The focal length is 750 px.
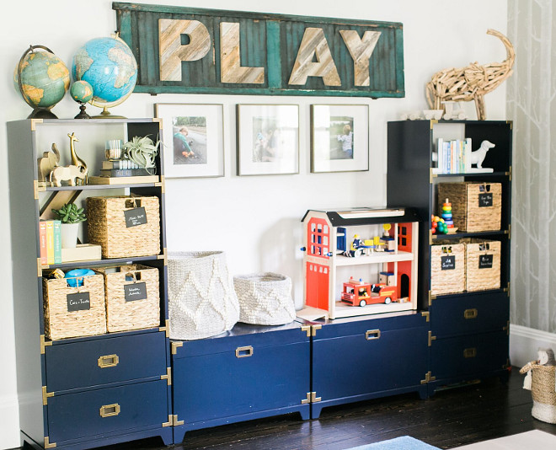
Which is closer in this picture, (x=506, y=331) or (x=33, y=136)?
(x=33, y=136)

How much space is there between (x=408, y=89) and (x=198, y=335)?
1949 mm

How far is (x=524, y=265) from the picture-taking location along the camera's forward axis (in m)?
4.72

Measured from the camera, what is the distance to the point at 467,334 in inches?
169

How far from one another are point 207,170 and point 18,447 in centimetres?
163

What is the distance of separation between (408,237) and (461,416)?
3.31ft

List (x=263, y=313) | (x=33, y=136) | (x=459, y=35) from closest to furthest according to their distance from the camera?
(x=33, y=136), (x=263, y=313), (x=459, y=35)

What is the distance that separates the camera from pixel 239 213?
4.02m

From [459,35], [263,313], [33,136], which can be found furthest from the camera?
[459,35]

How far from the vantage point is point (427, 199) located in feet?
13.6

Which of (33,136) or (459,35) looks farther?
(459,35)

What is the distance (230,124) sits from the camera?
395 cm

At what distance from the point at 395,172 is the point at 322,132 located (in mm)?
520

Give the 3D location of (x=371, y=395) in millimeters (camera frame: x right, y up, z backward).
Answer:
(503, -914, -4023)

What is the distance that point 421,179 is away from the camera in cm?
419

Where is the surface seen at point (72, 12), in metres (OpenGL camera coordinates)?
(-0.97, 1.00, -3.54)

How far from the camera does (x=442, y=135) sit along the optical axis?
4.56 meters

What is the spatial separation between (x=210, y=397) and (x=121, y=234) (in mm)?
898

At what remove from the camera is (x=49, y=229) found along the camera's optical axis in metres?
3.21

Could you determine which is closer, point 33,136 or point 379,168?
point 33,136

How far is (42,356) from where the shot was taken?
10.5ft

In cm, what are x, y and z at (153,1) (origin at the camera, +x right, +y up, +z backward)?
(-61, 110, -371)

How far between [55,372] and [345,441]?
1367 millimetres
